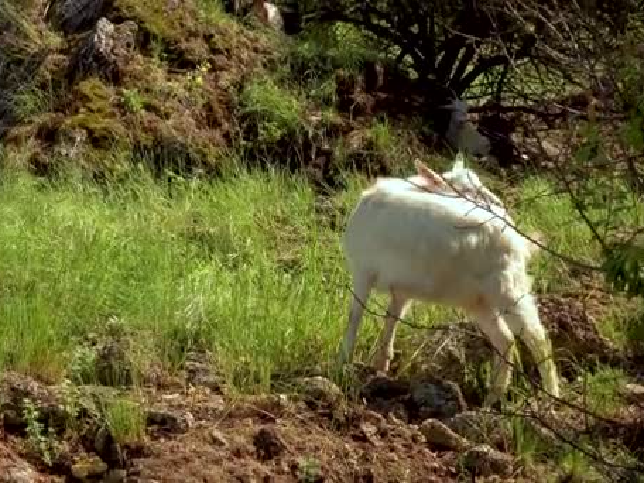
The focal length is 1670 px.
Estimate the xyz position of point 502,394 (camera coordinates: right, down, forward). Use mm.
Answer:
(684, 582, 6351)

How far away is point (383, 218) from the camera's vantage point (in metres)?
6.46

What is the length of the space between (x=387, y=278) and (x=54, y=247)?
6.13 ft

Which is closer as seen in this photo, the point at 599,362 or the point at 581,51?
the point at 581,51

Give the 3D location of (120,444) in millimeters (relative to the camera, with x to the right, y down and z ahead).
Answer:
(-677, 682, 5638)

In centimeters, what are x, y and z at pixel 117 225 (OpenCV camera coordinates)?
(-101, -8, 826)

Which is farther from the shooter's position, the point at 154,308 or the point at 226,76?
the point at 226,76

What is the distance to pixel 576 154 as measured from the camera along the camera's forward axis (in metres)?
4.27

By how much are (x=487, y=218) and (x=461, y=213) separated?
109 mm

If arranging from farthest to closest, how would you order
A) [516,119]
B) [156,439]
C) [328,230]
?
[516,119], [328,230], [156,439]

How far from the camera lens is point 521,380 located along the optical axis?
6483mm

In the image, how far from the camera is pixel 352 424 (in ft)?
19.6

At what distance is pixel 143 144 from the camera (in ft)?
32.3

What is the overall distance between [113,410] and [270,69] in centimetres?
537

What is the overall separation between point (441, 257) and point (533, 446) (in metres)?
0.82

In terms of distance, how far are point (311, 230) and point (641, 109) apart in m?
4.77

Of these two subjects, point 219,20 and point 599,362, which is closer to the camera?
point 599,362

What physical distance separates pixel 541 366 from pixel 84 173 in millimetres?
3847

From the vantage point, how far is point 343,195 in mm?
9374

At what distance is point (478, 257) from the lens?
632cm

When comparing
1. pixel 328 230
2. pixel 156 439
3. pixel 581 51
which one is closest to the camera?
pixel 581 51

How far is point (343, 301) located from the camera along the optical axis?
7187 mm

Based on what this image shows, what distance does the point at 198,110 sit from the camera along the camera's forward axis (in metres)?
10.3
